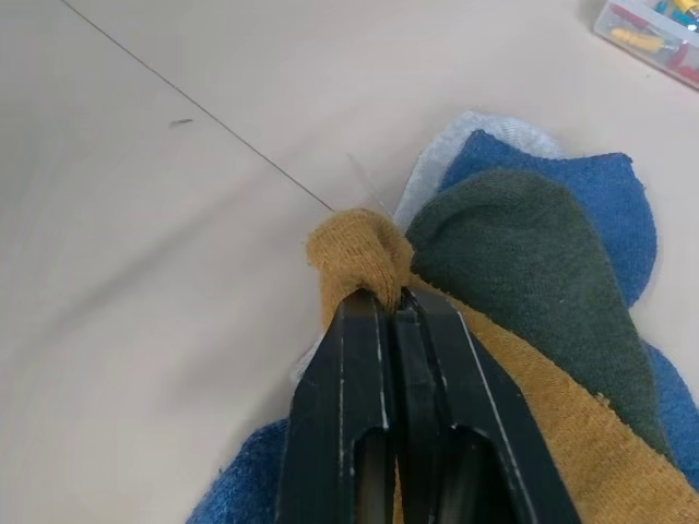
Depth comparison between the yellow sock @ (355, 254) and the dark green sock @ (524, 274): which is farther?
The dark green sock
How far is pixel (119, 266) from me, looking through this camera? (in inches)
About 7.1in
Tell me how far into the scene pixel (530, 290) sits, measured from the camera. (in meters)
About 0.122m
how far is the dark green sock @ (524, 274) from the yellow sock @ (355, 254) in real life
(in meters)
About 0.061m
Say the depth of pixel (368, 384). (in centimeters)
About 6.2cm
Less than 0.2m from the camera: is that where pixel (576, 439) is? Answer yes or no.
Yes
